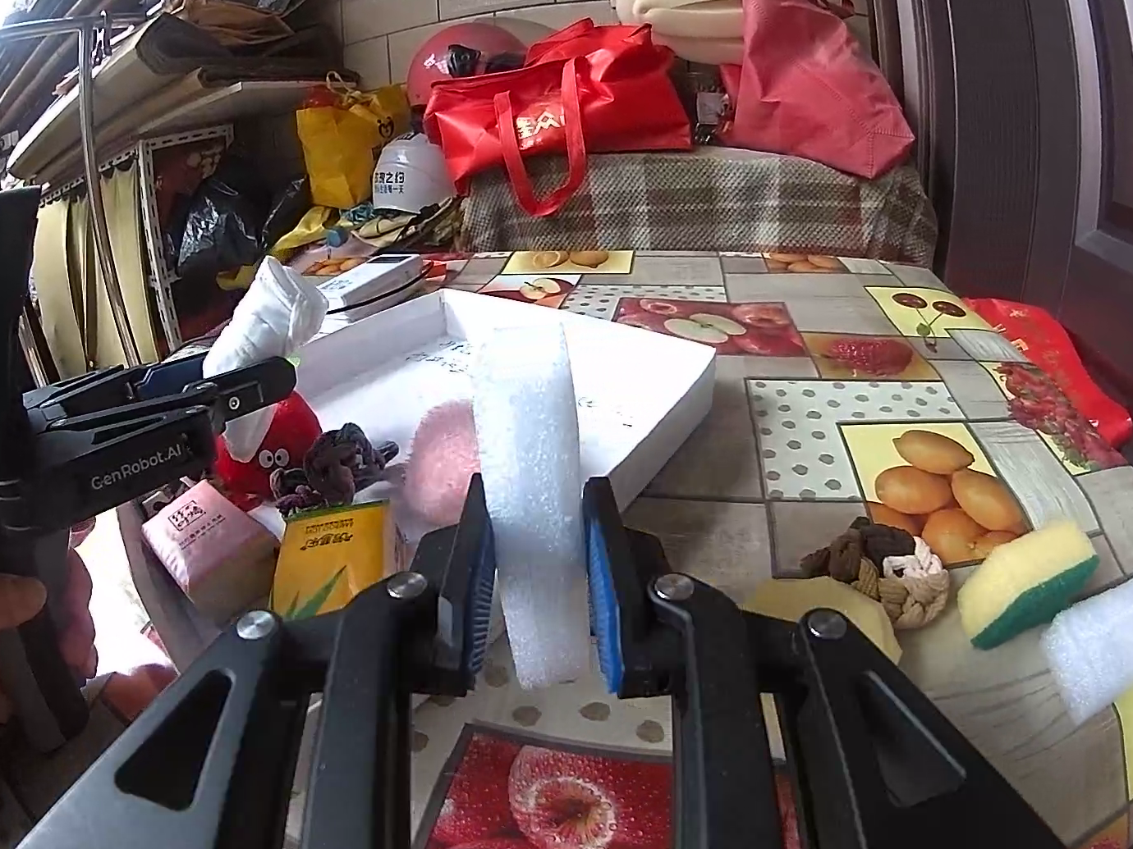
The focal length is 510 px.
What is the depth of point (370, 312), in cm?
49.8
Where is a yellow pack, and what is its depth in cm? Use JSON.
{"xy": [338, 553], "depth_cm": 17.5}
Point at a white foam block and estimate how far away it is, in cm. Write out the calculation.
Location: (525, 408)
Edges: (490, 512), (579, 502)
Size in the image = √((579 − 490)² + (512 − 502)²) = 90 px
Physical size ≈ 1.9 cm
Depth = focal length × physical size / size in the image = 510 × 1.9 / 90 = 10.8 cm
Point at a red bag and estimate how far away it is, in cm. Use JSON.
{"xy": [594, 86], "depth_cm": 64.9}
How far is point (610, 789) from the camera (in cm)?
11.2
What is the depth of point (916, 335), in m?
0.359
